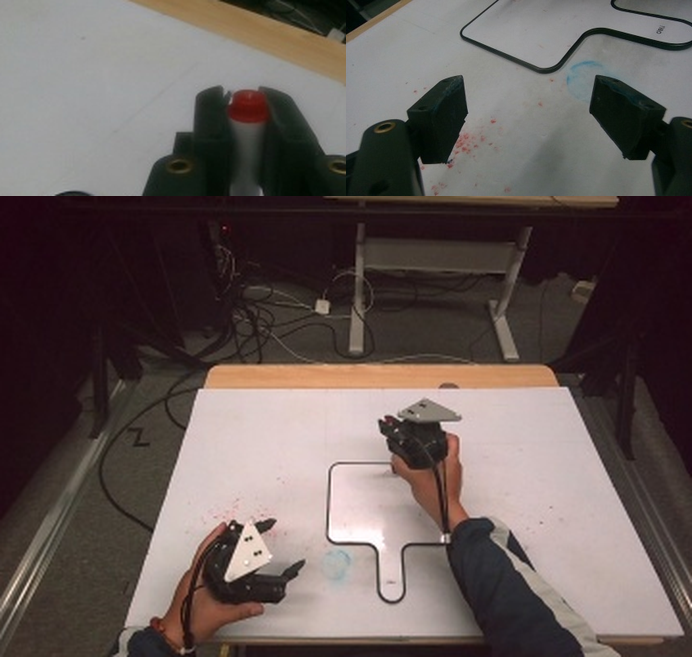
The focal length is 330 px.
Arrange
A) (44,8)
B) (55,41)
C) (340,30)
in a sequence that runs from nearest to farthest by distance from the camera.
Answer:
(55,41) < (44,8) < (340,30)

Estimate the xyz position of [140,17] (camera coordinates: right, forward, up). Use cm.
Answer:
(-3.3, 35.5, 8.4)

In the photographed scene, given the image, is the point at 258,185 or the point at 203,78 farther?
the point at 203,78

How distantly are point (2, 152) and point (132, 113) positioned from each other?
0.285 feet

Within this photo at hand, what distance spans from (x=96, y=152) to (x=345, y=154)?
0.168 metres

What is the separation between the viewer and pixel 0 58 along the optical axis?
0.999 ft

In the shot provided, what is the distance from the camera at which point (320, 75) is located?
277 mm

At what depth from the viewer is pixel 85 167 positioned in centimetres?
21.4

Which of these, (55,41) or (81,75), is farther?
(55,41)

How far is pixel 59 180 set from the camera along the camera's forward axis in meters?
0.208

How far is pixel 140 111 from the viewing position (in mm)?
251

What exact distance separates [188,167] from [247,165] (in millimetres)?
27

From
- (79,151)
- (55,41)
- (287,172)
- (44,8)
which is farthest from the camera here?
(44,8)

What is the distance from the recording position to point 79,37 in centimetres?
32.8

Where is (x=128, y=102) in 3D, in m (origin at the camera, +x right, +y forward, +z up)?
(-0.033, 0.259, -0.004)

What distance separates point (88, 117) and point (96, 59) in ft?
0.233

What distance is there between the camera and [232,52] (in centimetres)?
30.6

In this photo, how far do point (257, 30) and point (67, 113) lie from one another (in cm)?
22.4

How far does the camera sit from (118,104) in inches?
10.12

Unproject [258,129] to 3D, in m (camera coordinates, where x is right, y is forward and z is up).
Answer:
(0.024, 0.088, -0.009)

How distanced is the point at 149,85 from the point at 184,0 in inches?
7.54

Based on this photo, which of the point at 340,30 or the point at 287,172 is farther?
the point at 340,30

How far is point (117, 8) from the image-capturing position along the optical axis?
0.370 meters
